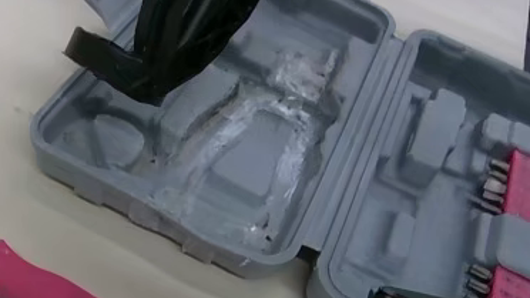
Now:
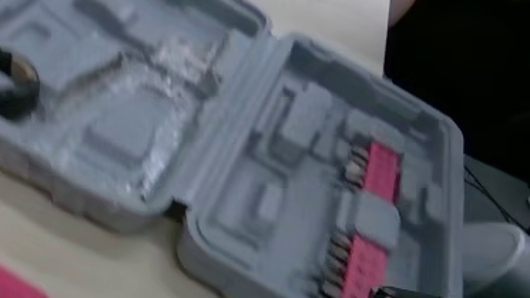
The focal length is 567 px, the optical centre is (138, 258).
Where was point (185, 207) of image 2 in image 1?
[315, 252]
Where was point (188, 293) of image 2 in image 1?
out of view
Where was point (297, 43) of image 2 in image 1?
[424, 42]
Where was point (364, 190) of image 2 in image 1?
[505, 212]
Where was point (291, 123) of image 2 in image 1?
[421, 140]
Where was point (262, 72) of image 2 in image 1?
[387, 82]
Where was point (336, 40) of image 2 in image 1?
[468, 22]
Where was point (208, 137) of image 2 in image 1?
[333, 168]
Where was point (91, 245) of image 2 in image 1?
[222, 293]
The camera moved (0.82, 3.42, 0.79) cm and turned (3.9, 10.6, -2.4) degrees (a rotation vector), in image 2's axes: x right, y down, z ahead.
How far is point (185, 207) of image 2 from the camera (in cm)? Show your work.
In image 1: (315, 252)
Lens distortion: small
Without the rotation = (315, 252) rotated by (-3.9, -10.6, 2.4) degrees = (204, 295)
Parallax in y = 295 - 207 = 88 px
Pixels from centre = 295 - 258 = 37 px
Depth = (focal length × move down - pixels from centre × move ahead) / parallax = (567 × 3.42 - 37 × 0.79) / 88 = (1939.14 - 29.23) / 88 = 1909.91 / 88 = 21.7 cm
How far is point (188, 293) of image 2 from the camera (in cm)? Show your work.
In image 1: out of view, so can't triangulate
Estimated depth ≈ 21.6 cm
